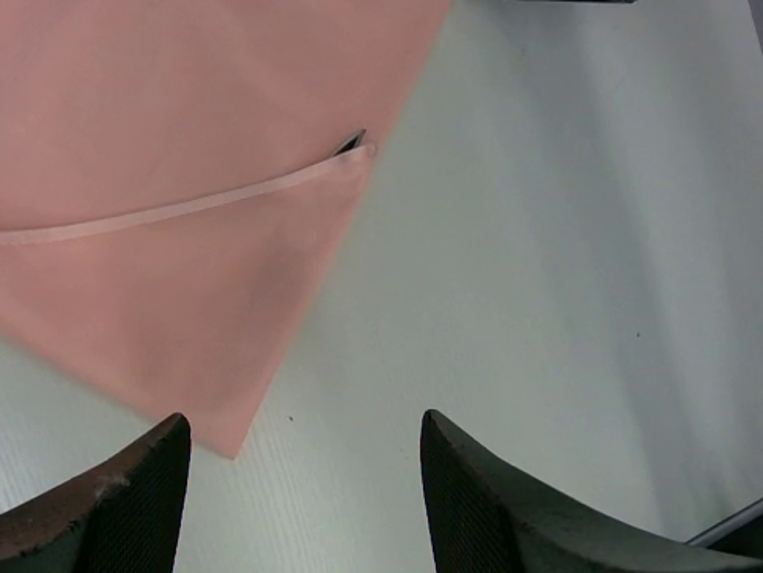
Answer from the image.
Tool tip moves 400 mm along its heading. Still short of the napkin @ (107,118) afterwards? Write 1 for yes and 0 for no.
0

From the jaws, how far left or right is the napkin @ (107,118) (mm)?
117 mm left

